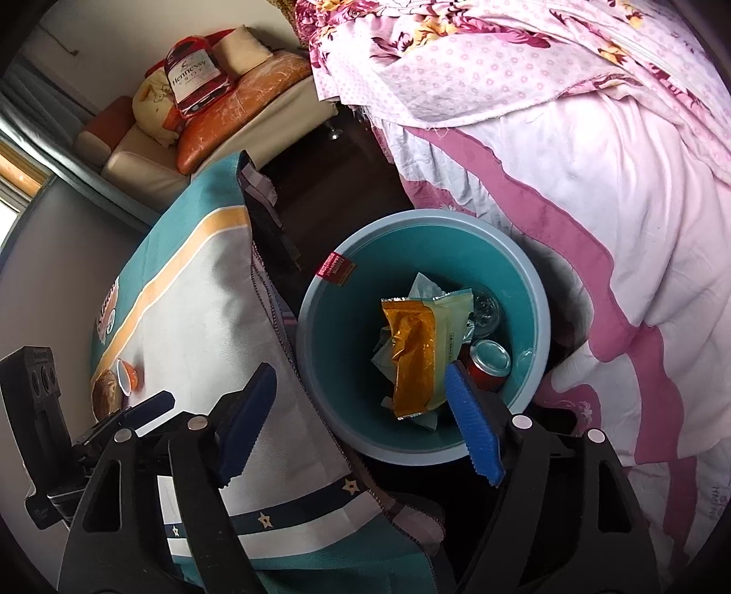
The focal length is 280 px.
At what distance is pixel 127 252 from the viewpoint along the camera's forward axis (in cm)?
85.4

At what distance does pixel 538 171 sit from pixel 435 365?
0.207 m

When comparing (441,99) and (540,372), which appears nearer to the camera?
(540,372)

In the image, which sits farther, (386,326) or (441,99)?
(386,326)

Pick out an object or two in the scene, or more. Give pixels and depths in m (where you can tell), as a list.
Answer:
- orange snack packet (411,357): 0.281 m
- round teal bin (303,329): 0.278 m
- clear bottle (484,306)
- bottle-shaped pillow (192,78)
- pink floral cover (525,80): 0.130 m
- red can (489,361): 0.284 m

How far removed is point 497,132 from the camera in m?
0.196

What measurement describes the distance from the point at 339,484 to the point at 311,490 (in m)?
0.022

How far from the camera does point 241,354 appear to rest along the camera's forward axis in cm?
23.4

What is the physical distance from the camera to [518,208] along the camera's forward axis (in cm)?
22.6

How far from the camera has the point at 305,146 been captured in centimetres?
118.3

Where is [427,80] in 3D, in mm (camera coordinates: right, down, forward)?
(60, -192, 193)

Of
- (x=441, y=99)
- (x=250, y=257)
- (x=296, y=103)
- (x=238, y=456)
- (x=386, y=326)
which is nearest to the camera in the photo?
(x=238, y=456)

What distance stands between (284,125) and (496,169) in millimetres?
956

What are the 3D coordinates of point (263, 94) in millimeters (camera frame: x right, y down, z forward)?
(-348, -719, 775)

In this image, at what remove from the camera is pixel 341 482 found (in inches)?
7.24

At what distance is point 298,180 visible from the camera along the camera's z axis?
112.9cm

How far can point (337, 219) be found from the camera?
0.981 m

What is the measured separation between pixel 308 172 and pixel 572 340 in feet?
3.744
